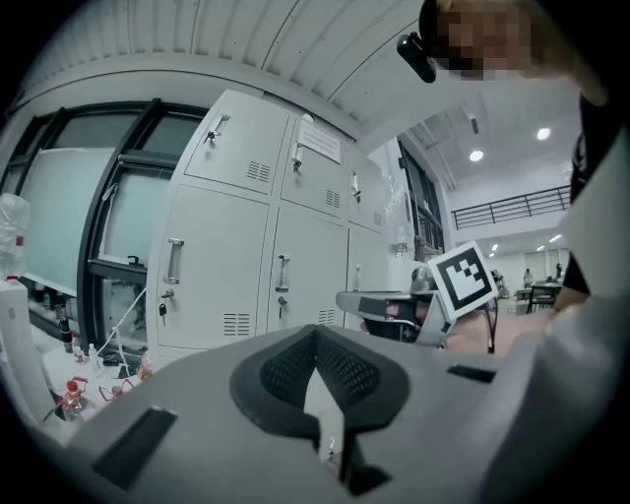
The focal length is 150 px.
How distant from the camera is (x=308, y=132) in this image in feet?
1.77

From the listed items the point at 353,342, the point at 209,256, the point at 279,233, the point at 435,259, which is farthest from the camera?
the point at 279,233

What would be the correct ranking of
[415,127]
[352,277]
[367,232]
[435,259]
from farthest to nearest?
[415,127], [367,232], [352,277], [435,259]

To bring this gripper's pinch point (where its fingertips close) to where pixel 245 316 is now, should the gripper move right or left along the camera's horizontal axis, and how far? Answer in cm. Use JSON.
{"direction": "left", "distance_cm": 19.0}

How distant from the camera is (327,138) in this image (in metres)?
0.59

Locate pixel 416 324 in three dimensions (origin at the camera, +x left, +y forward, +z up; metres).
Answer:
(-0.124, 0.148, -0.088)

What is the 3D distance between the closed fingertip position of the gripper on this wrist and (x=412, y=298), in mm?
112

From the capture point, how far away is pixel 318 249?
503 mm

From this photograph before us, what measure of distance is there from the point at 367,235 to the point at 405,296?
0.53 metres

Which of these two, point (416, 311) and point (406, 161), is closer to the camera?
point (416, 311)

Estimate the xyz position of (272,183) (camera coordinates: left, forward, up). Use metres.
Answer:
(0.132, 0.438, 0.216)

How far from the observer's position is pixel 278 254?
0.43 m

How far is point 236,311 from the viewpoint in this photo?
349mm

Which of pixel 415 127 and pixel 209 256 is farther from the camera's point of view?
pixel 415 127

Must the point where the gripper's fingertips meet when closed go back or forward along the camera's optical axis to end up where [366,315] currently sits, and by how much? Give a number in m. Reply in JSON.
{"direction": "forward", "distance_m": 0.060}

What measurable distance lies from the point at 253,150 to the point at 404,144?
185.94 inches

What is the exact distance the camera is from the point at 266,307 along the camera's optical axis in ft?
1.28

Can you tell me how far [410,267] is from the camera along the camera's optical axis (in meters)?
0.77

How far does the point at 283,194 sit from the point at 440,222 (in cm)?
576.1

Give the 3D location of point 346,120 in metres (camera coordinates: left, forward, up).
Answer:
(-0.349, 1.291, 1.431)

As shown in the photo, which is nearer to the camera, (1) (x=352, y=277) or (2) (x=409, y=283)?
(1) (x=352, y=277)

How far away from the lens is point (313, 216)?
50.7cm

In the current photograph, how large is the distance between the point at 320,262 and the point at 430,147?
5499 mm

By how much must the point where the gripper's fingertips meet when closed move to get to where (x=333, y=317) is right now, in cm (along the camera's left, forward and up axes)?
(-6.1, 39.6, -18.3)

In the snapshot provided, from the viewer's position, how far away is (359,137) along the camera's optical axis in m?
1.43

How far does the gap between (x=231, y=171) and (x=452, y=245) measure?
584.8 cm

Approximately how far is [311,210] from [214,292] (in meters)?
0.39
